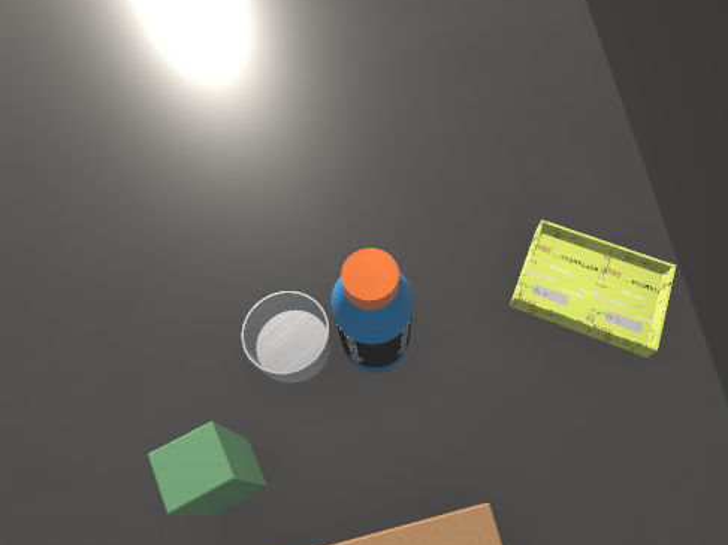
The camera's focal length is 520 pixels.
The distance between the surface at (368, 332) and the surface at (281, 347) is 4.1 inches.
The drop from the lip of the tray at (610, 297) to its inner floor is 0.6 inches.
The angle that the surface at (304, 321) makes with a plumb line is 89 deg.
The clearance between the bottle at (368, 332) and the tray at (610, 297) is 3.0 inches.
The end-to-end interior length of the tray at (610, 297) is 3.8 inches.
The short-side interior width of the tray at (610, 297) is 2.5 inches.
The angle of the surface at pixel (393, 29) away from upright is 90 deg.
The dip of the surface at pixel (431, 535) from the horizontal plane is 0 deg.
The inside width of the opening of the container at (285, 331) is 2.2 inches.
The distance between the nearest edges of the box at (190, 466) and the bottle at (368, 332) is 3.3 inches.
